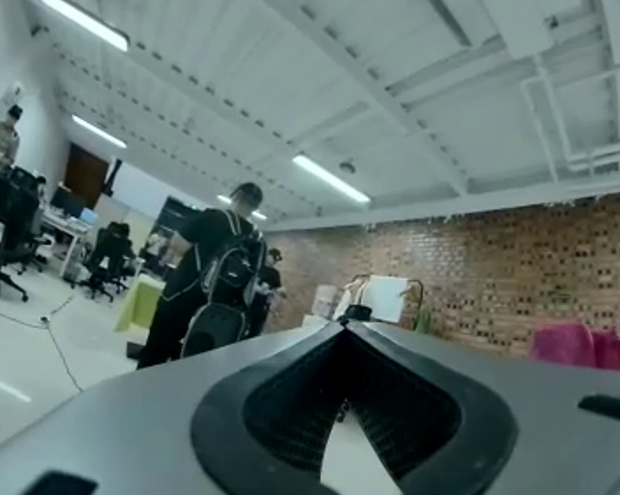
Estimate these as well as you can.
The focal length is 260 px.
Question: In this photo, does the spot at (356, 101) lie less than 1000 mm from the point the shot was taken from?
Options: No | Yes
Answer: No

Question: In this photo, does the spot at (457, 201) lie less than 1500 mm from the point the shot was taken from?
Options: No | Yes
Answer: No

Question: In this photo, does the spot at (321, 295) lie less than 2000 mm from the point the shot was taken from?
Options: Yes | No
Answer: No

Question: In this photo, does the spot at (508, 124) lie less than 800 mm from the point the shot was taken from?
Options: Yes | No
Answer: No

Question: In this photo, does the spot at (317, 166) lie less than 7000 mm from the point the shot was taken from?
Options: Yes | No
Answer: Yes

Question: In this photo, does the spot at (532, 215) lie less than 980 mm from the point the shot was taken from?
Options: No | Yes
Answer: No

